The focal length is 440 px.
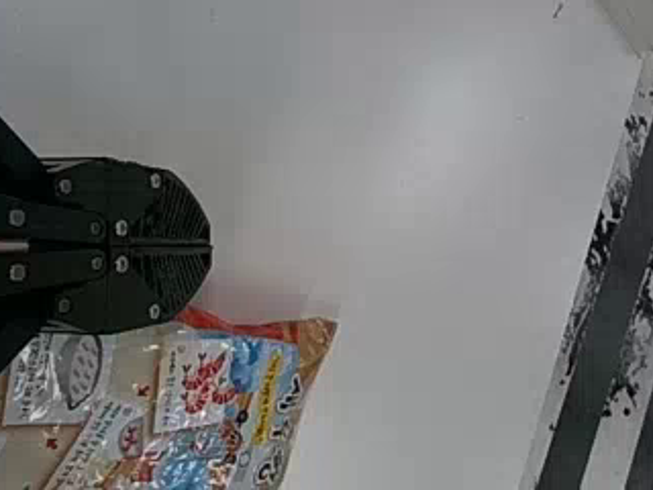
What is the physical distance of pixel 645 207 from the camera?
6.278ft

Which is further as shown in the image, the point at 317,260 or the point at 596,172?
the point at 596,172

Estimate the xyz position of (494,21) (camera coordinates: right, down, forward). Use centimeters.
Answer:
(12.6, -16.7, 32.3)

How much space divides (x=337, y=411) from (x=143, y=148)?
19.2cm

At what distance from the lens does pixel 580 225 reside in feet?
1.297

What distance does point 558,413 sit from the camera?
1.714 metres

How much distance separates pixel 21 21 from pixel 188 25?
69 millimetres

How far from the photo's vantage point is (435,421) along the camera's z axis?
0.326 m

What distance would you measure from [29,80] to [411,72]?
0.694ft

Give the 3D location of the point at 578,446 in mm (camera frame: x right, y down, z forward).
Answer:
(1065, 850, 1811)

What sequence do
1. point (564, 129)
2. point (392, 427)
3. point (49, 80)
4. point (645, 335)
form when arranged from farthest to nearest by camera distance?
1. point (645, 335)
2. point (564, 129)
3. point (392, 427)
4. point (49, 80)

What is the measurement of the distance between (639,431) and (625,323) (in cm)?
61.4

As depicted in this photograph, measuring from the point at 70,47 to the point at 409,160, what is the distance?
19.6 cm

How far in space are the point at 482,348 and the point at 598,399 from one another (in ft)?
6.366

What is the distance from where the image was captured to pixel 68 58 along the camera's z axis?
0.660ft

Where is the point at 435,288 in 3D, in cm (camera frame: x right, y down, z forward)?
(7.9, 3.2, 31.6)

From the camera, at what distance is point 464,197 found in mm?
322

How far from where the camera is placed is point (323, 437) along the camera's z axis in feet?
0.916

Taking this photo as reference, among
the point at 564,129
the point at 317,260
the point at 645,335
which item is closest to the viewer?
the point at 317,260

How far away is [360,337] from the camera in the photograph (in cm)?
28.7

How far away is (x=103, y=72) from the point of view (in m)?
0.208

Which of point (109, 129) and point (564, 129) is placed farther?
point (564, 129)

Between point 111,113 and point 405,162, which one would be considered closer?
point 111,113
